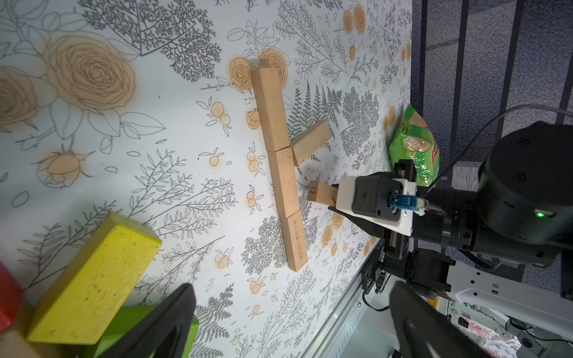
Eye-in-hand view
distance from camera to the green snack packet?
about 42.6 cm
distance from camera to the slanted block?
about 24.9 cm
Do you know how wide the slanted block is?
about 2.9 cm
